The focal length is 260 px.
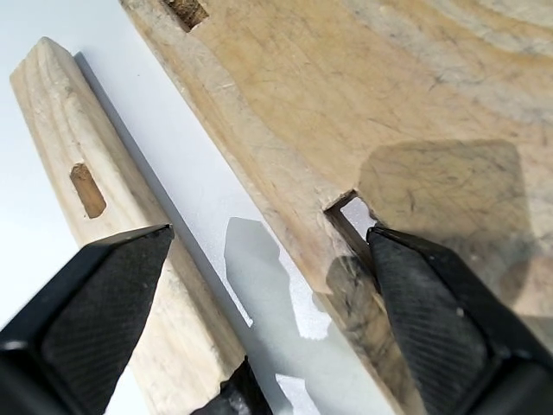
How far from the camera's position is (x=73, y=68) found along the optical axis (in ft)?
0.520

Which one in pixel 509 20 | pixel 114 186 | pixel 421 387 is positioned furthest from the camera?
pixel 114 186

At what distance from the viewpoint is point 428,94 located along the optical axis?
95mm

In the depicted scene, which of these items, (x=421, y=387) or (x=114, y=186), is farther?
(x=114, y=186)

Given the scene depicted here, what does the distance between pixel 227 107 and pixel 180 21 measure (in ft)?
0.221

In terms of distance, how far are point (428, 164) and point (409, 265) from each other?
4.0cm

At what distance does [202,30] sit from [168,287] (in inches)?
4.75

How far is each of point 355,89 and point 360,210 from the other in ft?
0.155

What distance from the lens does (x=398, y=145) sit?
0.310 feet

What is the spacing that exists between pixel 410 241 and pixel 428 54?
7.6 centimetres

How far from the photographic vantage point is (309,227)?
9.6cm

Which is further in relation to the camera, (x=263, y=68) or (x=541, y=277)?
(x=263, y=68)

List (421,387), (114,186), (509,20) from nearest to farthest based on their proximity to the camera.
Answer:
(421,387) < (509,20) < (114,186)

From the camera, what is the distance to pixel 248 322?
0.122m

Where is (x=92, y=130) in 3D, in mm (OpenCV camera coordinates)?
(-98, -48, 138)

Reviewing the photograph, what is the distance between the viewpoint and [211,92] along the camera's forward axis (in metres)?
0.118

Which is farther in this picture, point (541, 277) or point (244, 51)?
point (244, 51)

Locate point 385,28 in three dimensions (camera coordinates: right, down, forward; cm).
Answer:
(4.5, -8.0, 10.8)

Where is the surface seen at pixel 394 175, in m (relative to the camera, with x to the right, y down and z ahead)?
(0.042, -0.016, 0.093)

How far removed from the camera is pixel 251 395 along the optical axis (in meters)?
0.103

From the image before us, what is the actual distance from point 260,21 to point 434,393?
152 mm

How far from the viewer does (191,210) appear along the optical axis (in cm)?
13.8

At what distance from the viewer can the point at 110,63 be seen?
0.168 m
